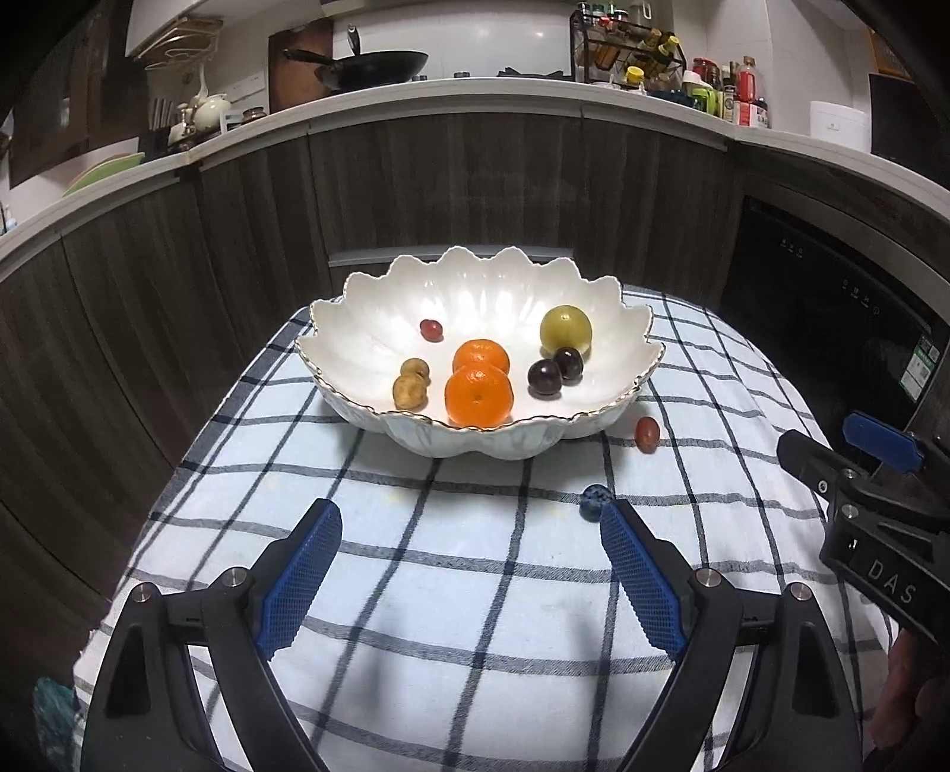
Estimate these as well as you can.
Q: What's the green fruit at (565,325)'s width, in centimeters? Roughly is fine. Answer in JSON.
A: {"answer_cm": 4}
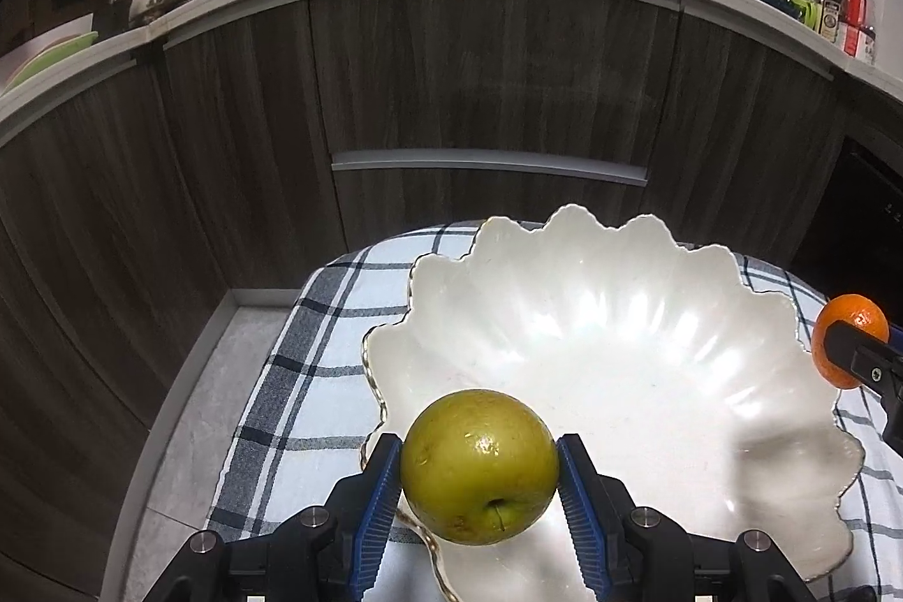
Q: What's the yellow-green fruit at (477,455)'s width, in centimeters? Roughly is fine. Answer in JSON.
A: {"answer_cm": 5}
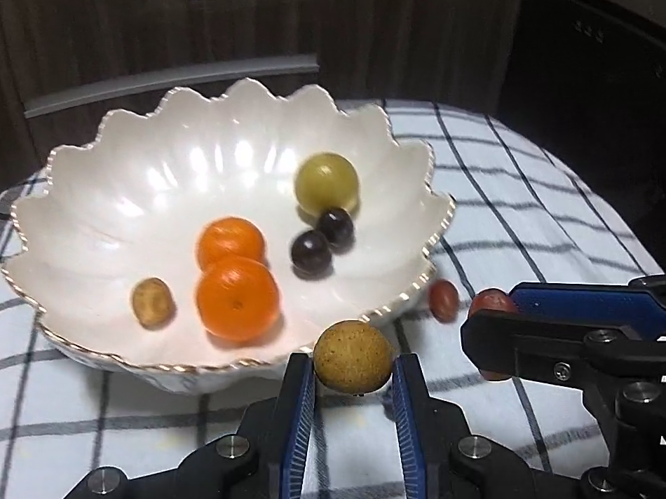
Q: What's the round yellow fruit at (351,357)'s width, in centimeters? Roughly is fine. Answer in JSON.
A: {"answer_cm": 2}
